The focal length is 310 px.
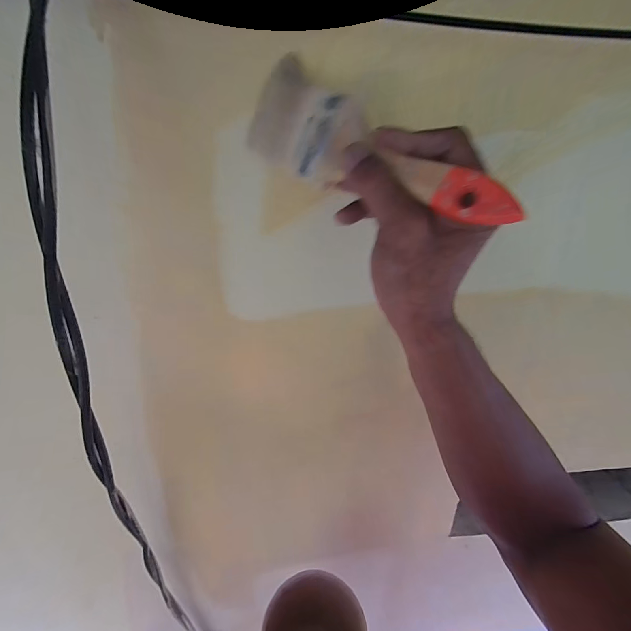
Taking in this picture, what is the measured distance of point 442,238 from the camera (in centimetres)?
18.5

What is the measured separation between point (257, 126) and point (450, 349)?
0.23m

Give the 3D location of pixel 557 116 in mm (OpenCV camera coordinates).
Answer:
(211, -174, 274)

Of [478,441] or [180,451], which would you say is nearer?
[478,441]

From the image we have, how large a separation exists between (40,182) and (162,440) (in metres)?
0.28

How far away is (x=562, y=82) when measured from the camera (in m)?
0.26

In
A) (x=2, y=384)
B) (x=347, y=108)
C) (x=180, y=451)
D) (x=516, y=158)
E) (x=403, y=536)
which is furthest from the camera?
(x=2, y=384)

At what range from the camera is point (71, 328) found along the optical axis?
218mm

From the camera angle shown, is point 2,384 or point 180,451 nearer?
point 180,451

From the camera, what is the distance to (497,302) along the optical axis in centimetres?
35.7

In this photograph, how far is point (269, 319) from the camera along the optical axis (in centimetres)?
32.3

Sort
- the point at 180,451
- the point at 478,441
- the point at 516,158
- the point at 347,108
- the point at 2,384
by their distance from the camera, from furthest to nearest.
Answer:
1. the point at 2,384
2. the point at 180,451
3. the point at 516,158
4. the point at 478,441
5. the point at 347,108

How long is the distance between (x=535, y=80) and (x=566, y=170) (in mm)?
85

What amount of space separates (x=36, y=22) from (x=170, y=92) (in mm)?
79

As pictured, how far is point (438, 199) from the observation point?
18.3 cm

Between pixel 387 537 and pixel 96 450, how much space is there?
0.44 meters

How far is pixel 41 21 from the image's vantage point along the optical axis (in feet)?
0.60

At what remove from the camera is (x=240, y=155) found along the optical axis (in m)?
0.26

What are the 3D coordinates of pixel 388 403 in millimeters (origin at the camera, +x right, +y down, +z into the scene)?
(86, 104, 370)

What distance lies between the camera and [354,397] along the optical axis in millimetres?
365

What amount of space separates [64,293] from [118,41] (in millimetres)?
186

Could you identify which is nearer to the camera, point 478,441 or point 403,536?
point 478,441

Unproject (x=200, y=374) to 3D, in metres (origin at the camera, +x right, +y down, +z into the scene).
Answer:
(-0.127, 0.064, 0.345)
